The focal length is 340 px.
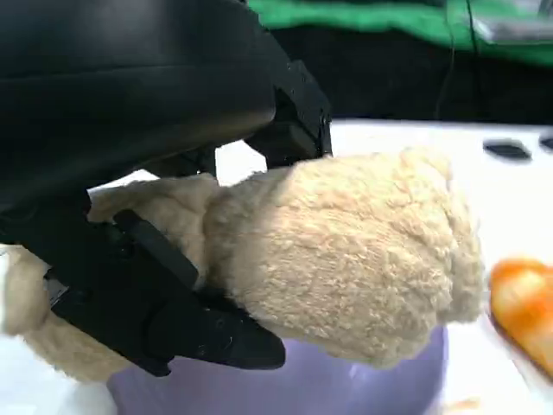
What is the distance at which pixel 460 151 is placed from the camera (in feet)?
1.320

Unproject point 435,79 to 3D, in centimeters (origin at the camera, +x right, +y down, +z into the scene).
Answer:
(30.3, -25.5, 66.1)

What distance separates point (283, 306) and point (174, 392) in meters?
0.108

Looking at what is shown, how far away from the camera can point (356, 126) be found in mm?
469

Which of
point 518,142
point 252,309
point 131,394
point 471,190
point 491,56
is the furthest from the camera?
point 491,56

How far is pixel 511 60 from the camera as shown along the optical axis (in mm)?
605

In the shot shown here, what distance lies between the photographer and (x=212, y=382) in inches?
6.68

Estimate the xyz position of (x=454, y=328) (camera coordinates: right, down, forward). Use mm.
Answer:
(105, 72, 204)

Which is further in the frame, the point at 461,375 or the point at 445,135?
the point at 445,135

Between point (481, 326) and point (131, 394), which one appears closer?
point (131, 394)

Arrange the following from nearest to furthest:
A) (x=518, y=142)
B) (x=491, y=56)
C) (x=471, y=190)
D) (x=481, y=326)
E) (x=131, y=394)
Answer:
(x=131, y=394), (x=481, y=326), (x=471, y=190), (x=518, y=142), (x=491, y=56)

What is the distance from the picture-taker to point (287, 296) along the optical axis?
9.2 cm

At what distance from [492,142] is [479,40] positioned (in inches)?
11.77

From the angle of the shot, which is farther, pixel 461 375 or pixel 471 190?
pixel 471 190

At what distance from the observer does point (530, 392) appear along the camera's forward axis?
172 millimetres

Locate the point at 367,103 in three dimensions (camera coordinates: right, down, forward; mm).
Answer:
(185, -226, 726)

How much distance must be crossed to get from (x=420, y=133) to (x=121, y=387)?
430 millimetres

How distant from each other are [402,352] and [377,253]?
0.104ft

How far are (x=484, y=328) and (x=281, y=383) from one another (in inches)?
5.02

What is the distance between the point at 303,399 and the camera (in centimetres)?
16.3

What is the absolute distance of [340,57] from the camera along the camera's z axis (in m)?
0.694

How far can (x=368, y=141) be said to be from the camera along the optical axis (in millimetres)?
427

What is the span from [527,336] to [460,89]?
0.600 metres
